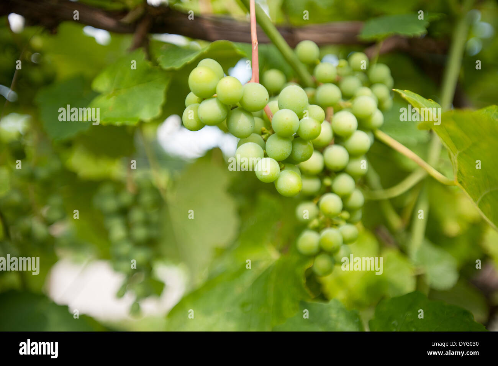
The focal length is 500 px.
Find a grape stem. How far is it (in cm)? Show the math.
Location: (413, 157)
Edges: (374, 131), (453, 185)
Size in pixels = sqrt((453 - 374)**2 + (185 - 131)**2) = 96 px
Real size ~ 5.2 cm
Distance from the camera = focal length * real size / size in pixels = 500 * 5.2 / 96 = 27.1 cm
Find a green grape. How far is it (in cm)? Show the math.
Location: (293, 99)
Edges: (282, 90), (305, 109)
Size in pixels = sqrt((305 - 282)**2 + (109 - 90)**2) = 30 px
Real size ~ 1.3 cm
Distance from the camera = focal length * real size / size in pixels = 500 * 1.3 / 30 = 21.7 cm
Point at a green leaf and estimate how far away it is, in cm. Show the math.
Location: (430, 321)
Edges: (375, 313), (485, 328)
Size in pixels = sqrt((485 - 375)**2 + (328 - 313)**2) = 111 px
Real size ~ 5.7 cm
Distance from the camera = focal length * real size / size in pixels = 500 * 5.7 / 111 = 25.7 cm
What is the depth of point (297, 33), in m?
0.322
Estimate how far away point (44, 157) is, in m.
0.362
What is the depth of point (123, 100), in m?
0.272
